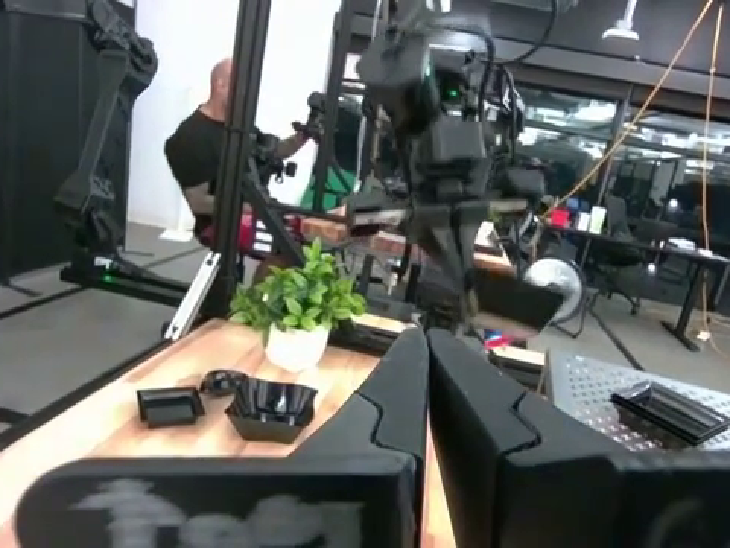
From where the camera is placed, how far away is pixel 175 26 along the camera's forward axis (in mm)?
3792

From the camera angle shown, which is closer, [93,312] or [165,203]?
[93,312]

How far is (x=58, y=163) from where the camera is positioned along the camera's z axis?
308.5 centimetres

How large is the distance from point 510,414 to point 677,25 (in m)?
5.12

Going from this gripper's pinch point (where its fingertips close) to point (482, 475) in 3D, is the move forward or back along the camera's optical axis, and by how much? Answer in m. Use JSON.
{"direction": "back", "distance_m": 0.040}

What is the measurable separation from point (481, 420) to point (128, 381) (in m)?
0.60

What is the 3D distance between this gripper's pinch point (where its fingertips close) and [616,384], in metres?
0.38

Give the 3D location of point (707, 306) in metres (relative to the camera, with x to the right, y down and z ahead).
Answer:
(3.129, 0.299, 4.321)

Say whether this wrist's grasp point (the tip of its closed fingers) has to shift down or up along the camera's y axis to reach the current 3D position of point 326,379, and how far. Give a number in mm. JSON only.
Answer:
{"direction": "down", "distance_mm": 124}

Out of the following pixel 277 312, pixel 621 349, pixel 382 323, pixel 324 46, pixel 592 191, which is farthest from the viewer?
pixel 592 191

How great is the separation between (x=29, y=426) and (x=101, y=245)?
1.446 feet

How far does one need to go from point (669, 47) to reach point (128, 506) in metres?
5.12

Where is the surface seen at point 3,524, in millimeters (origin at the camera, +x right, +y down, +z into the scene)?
(-264, 184, 374)

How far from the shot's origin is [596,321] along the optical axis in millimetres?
3945

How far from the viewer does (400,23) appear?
1.380 feet

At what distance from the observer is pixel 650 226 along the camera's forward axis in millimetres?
4153

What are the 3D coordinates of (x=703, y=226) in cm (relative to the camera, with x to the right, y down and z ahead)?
(297.9, -42.1, 416.8)

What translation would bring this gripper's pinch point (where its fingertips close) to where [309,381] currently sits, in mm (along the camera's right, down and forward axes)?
(-89, 124, 554)

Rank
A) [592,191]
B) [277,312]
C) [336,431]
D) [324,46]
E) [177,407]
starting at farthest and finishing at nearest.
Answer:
1. [592,191]
2. [324,46]
3. [277,312]
4. [177,407]
5. [336,431]

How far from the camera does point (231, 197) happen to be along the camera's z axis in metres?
0.78

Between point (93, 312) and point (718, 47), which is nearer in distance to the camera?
point (93, 312)

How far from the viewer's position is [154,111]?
3.92 meters

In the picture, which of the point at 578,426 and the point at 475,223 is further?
the point at 475,223

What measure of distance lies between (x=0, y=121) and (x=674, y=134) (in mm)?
4834

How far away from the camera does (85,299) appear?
9.832ft

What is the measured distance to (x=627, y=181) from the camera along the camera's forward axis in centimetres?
421.7

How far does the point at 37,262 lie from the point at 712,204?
519.5 centimetres
